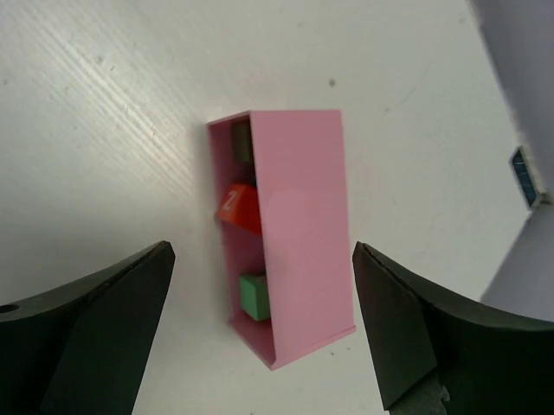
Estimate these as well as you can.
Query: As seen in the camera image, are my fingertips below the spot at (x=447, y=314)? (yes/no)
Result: no
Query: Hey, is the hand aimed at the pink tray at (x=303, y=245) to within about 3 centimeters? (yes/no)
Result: no
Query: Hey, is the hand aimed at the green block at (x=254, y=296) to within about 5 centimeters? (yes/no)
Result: no
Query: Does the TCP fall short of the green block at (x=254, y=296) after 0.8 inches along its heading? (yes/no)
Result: yes
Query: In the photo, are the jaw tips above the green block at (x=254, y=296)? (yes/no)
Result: yes
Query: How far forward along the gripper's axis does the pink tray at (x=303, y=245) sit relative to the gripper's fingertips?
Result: 1.6 inches
